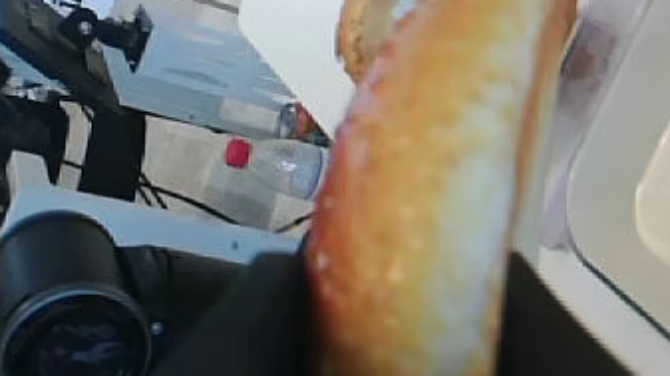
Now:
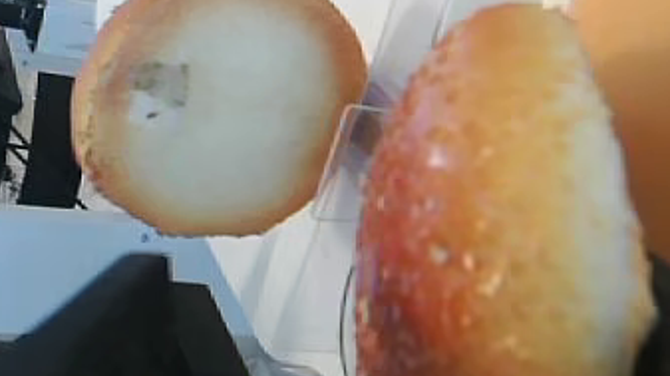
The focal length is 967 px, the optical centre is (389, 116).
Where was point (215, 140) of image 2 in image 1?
hidden
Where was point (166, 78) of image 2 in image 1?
out of view
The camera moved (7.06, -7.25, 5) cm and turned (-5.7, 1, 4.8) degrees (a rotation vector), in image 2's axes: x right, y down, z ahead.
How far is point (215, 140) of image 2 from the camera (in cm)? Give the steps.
In image 1: hidden, so can't triangulate
Estimated depth ≈ 31.2 cm
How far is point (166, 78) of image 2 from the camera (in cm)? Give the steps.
In image 1: out of view, so can't triangulate
Estimated depth ≈ 29.8 cm
